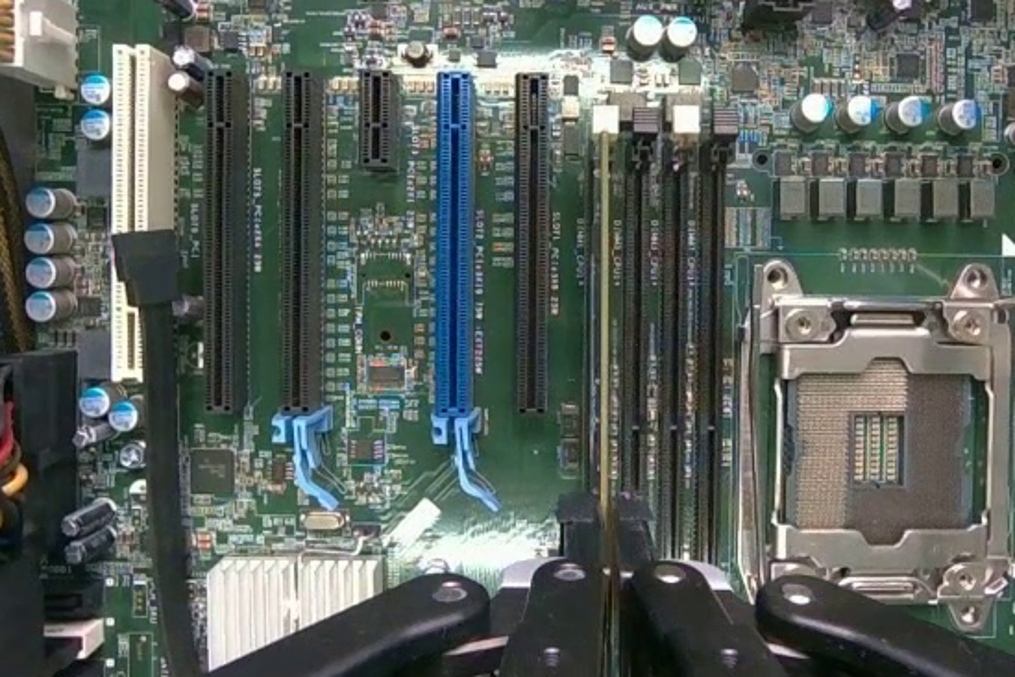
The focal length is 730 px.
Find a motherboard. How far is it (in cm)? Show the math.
Position in the image: (546, 217)
Endpoints: (32, 316), (997, 304)
Size in pixels = √((997 − 32)² + (316 − 304)²) = 965 px
Actual size ≈ 25.8 cm
Depth = focal length × actual size ÷ size in pixels = 730 × 25.8 ÷ 965 = 19.5 cm
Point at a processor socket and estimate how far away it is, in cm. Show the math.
Position in the image: (882, 394)
Endpoints: (753, 443), (1010, 448)
Size in pixels = √((1010 − 753)² + (448 − 443)²) = 257 px
Actual size ≈ 7.2 cm
Depth = focal length × actual size ÷ size in pixels = 730 × 7.2 ÷ 257 = 20.5 cm
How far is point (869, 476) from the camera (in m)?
0.199
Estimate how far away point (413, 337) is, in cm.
19.9
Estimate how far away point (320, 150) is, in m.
0.195
